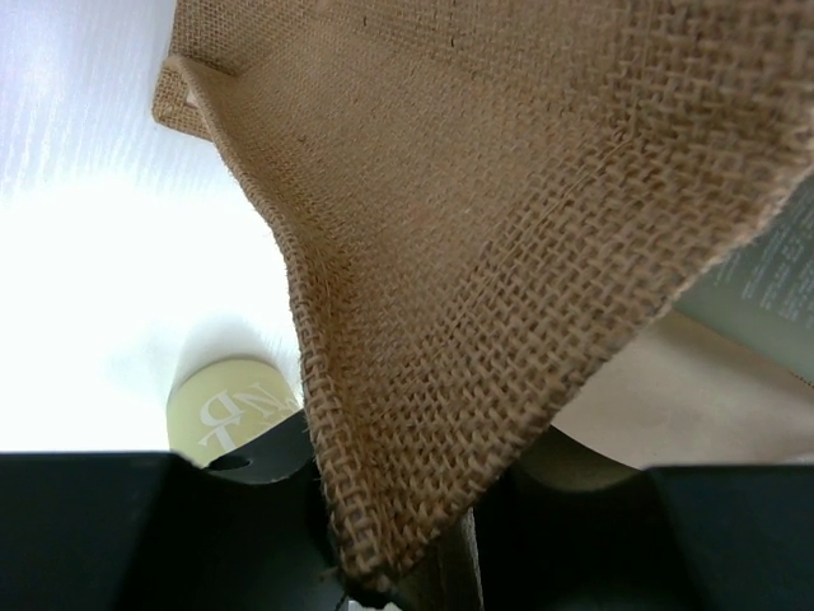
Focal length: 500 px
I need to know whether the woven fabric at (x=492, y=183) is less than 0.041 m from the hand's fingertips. no
